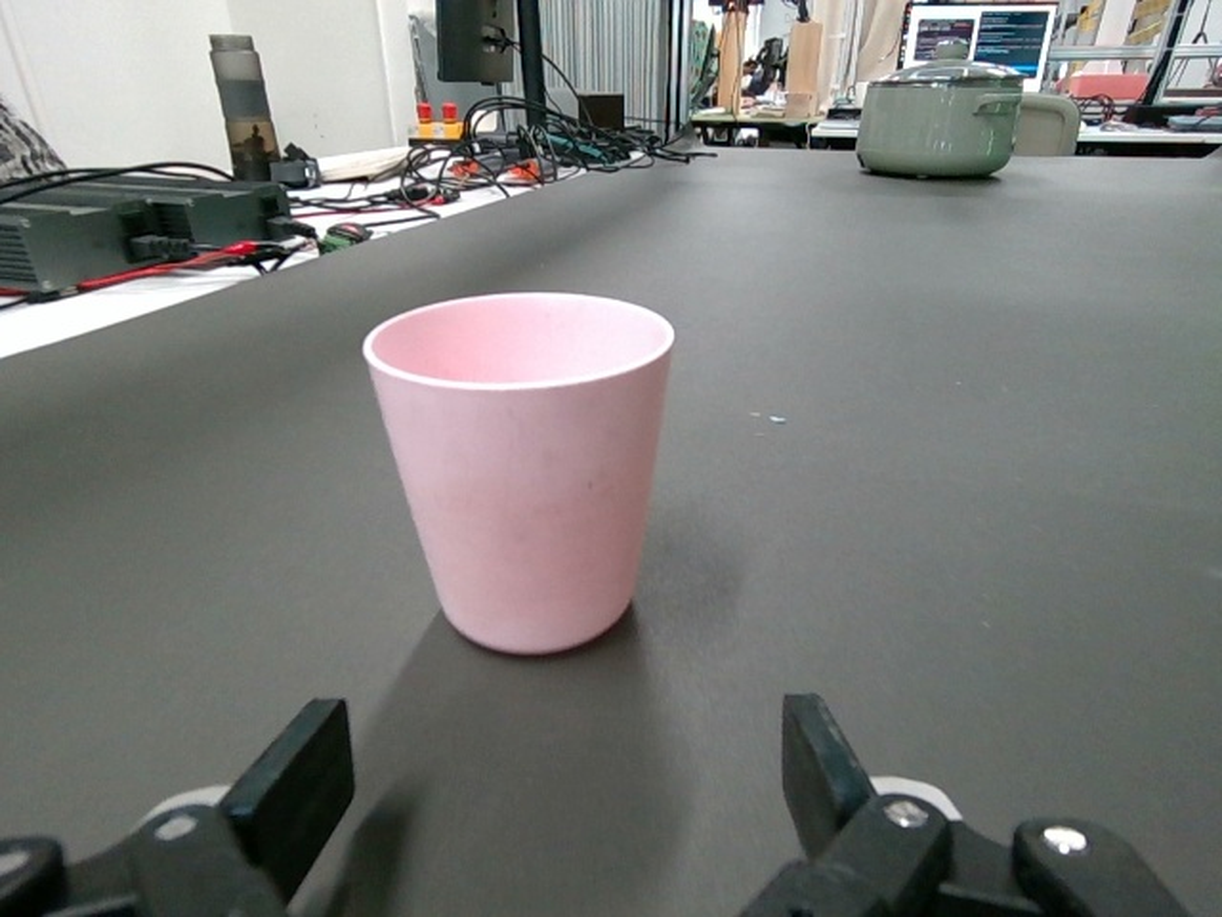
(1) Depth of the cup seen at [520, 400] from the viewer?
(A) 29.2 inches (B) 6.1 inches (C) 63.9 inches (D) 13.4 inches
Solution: B
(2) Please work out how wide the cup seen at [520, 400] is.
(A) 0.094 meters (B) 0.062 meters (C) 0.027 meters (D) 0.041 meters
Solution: B
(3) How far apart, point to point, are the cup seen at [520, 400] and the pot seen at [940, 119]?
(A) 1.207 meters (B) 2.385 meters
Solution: A
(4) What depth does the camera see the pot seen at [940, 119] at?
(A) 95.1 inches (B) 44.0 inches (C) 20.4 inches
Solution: B
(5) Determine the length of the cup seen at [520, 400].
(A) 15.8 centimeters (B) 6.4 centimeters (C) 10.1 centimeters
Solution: C
